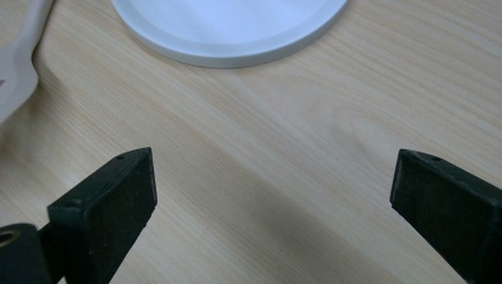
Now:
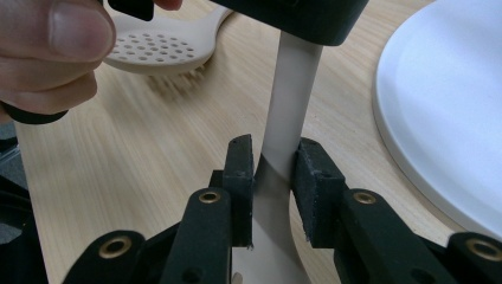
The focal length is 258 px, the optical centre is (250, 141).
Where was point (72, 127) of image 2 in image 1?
out of view
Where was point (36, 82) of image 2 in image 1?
out of view
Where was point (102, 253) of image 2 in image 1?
on the gripper
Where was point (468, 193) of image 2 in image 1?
[156, 26]
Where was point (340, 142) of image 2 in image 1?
[84, 16]
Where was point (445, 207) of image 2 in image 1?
[144, 40]
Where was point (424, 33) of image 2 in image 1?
out of view
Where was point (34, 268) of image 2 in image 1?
out of view
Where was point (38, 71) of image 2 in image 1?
out of view
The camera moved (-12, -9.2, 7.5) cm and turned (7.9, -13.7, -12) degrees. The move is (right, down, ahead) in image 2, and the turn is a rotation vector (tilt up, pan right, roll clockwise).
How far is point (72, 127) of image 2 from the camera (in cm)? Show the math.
Match in image 1: out of view, so can't triangulate
Depth by eye ≈ 22.7 cm
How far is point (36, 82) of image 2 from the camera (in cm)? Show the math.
Match in image 1: out of view, so can't triangulate
Depth by eye ≈ 11.1 cm
